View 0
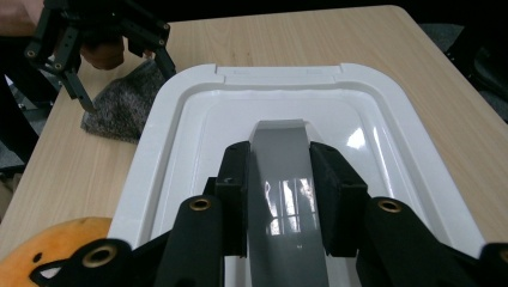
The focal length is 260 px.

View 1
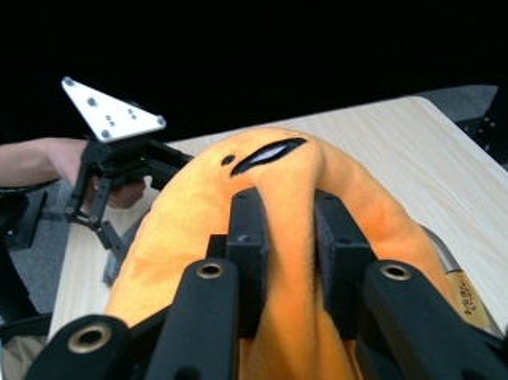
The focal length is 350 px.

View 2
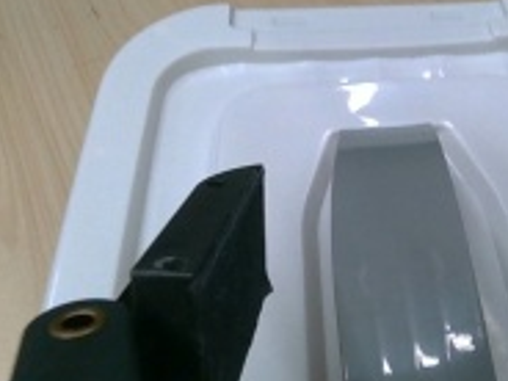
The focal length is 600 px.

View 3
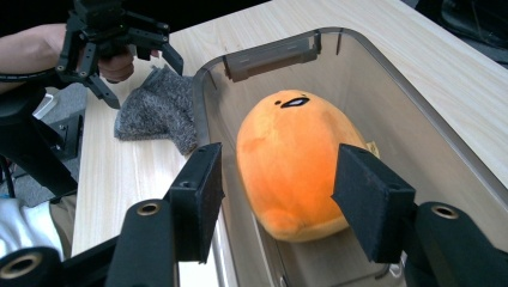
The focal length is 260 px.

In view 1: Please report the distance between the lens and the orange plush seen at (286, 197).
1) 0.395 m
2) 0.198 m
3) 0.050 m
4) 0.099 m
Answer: 4
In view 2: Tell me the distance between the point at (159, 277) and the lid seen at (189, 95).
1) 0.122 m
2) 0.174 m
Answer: 1
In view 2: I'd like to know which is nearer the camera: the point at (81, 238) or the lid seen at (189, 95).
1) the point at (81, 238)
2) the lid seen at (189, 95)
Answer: 1
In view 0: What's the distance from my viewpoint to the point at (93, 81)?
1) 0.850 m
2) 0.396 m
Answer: 2
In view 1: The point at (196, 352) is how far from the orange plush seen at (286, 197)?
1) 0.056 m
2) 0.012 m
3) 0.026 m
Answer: 1
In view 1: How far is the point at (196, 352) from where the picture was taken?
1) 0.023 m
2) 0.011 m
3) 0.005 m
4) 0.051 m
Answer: 4
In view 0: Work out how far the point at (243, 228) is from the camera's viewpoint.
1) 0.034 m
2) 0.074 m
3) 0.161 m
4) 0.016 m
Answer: 2
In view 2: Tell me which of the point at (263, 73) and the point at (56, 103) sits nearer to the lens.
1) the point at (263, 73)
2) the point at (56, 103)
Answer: 1
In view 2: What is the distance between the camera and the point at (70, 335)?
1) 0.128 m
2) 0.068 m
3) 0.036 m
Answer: 2
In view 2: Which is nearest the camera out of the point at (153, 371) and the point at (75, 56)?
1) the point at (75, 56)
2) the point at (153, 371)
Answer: 2
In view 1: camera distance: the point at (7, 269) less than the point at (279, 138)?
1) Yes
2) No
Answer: 2
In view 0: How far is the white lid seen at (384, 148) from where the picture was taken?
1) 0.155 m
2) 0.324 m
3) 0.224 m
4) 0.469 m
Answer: 1
